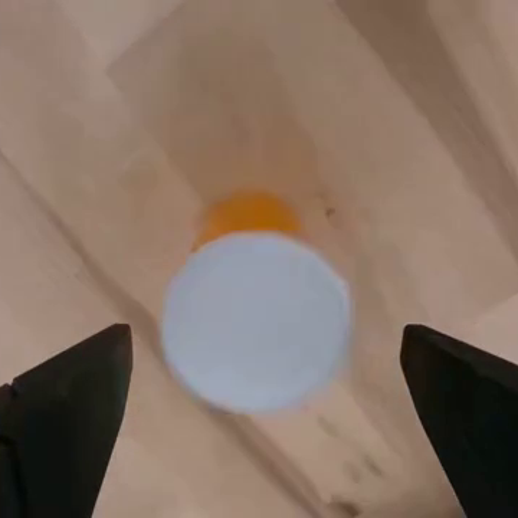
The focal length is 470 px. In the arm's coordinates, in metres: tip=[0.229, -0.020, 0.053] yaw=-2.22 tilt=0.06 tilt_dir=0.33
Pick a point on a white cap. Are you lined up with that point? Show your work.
White cap: pixel (255, 323)
Going straight down, the gripper lands at: (274, 341)
Gap right in the image ~ -0.004 m
Gap up in the image ~ 0.006 m
Image right, in the arm's axes = (cos(yaw), sin(yaw)) = (cos(-2.22), sin(-2.22)) = (-0.605, -0.797)
Image up, in the arm's axes = (-sin(yaw), cos(yaw)) = (0.797, -0.605)
Move = gap right * image right + gap up * image up = -0.004 * (-0.605, -0.797) + 0.006 * (0.797, -0.605) = (0.007, 0.000) m
New position = tip + move = (0.229, -0.020) + (0.007, 0.000) = (0.236, -0.020) m
Distance to move = sqrt(0.007**2 + 0.000**2) = 0.007 m
Lined up (within 0.02 m)? 0.007 < 0.02, so yes
